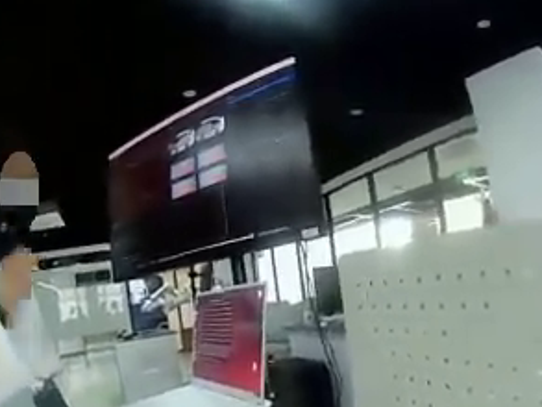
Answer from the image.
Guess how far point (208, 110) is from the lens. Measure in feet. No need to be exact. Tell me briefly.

Roughly 3 ft from the viewpoint.

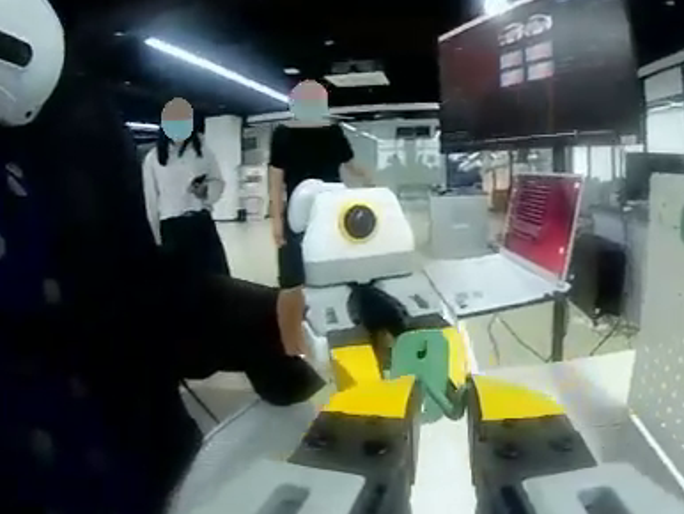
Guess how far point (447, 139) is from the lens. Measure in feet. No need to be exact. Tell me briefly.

Roughly 3 ft from the viewpoint.

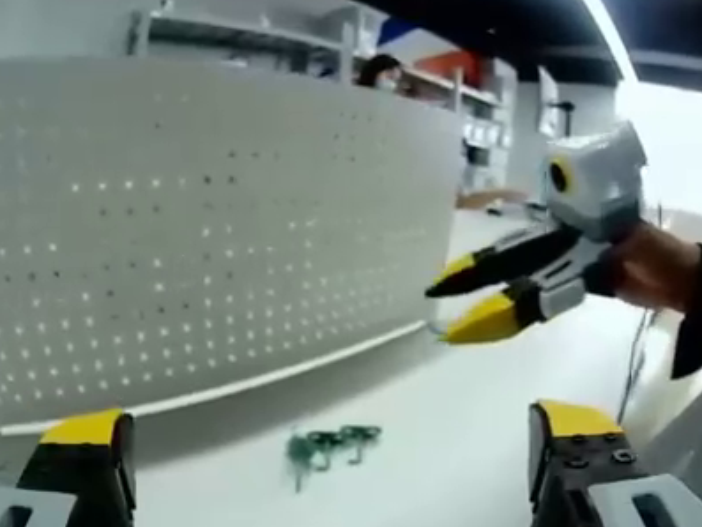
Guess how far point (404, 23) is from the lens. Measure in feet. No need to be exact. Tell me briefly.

Roughly 11 ft from the viewpoint.

